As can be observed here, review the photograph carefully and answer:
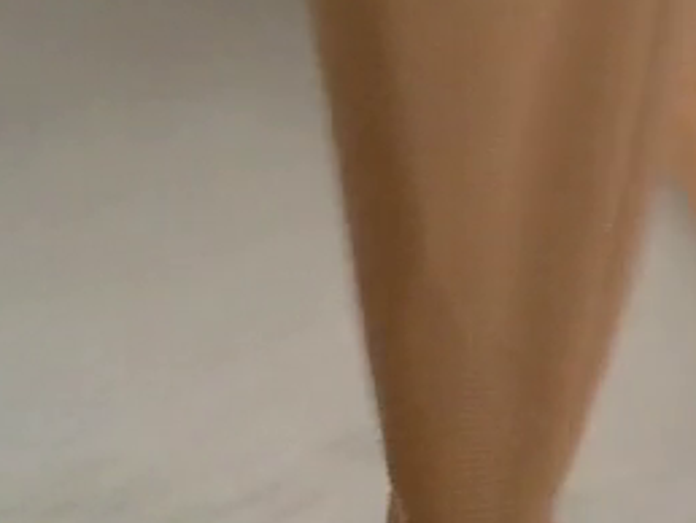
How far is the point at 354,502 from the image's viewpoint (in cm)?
26.5

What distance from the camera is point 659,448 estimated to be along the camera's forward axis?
0.333 m

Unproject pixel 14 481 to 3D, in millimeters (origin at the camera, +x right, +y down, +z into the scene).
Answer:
(-65, 43, 214)

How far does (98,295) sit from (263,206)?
3.9 cm

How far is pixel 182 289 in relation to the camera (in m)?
0.222

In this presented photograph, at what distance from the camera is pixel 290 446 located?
0.816 ft

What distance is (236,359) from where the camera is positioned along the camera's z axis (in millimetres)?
234

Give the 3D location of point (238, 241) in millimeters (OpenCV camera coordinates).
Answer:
(-22, -4, 226)

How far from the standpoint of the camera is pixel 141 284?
217 millimetres

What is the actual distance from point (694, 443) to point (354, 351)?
15.2 cm

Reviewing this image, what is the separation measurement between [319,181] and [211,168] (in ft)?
0.085

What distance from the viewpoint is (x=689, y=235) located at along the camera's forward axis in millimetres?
311

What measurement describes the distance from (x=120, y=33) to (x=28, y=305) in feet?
0.176

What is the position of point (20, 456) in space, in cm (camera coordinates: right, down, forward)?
(-6.3, 3.8, 21.2)

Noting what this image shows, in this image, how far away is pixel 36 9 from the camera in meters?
0.191

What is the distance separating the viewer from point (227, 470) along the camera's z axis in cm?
24.1
